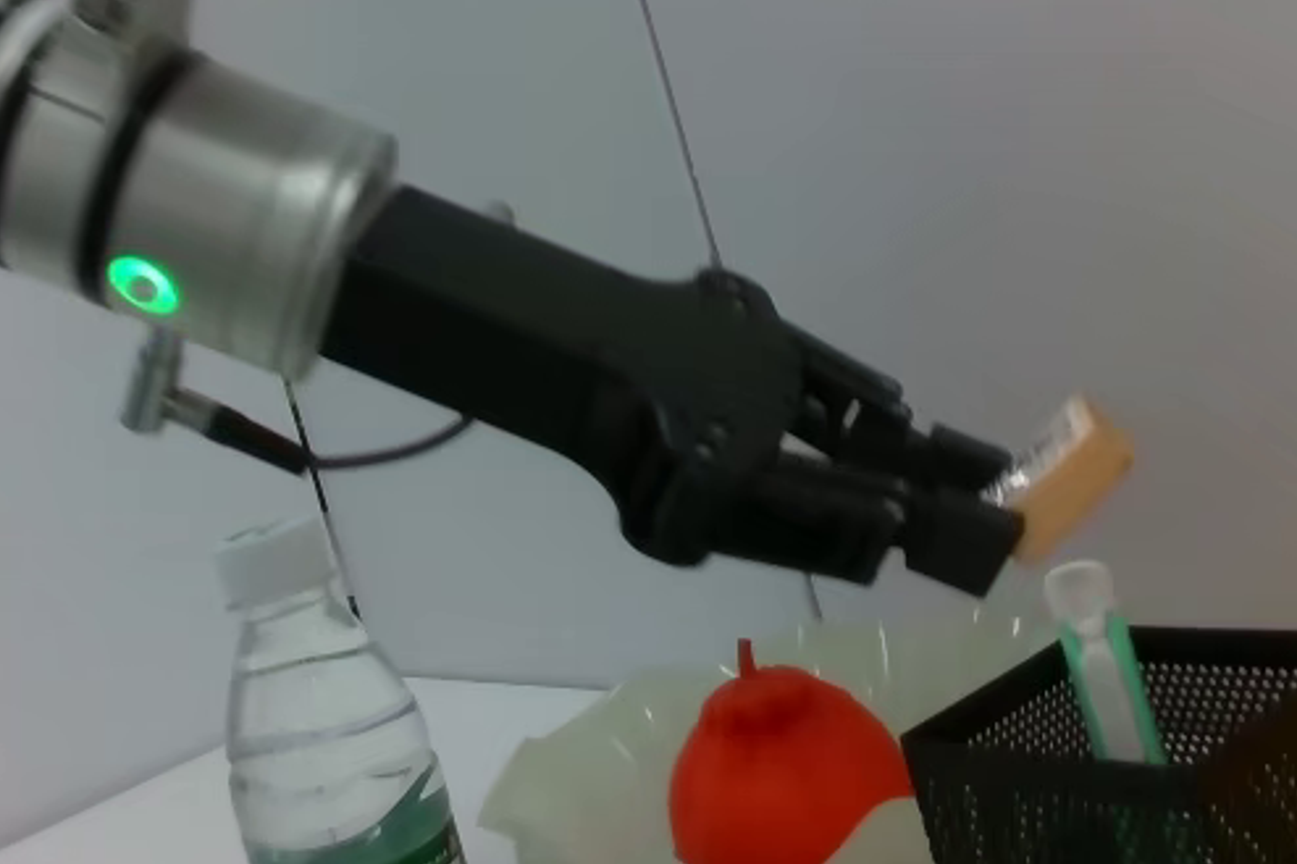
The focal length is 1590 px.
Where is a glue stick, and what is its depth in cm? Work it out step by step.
Position in the image: (1104, 665)
Opposite edges: (1069, 677), (1134, 657)
Apparent size = sqrt((1134 - 1069)^2 + (677 - 657)^2) = 68 px
Real size: about 1.6 cm
Distance = focal length * real size / apparent size = 1590 * 1.6 / 68 = 37.4 cm
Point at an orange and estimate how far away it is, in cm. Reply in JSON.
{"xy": [767, 783], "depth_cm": 52.7}
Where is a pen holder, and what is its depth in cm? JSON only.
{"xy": [1156, 804], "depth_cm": 30.3}
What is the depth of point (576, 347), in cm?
34.8
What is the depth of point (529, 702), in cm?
87.0
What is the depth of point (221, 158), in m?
0.339
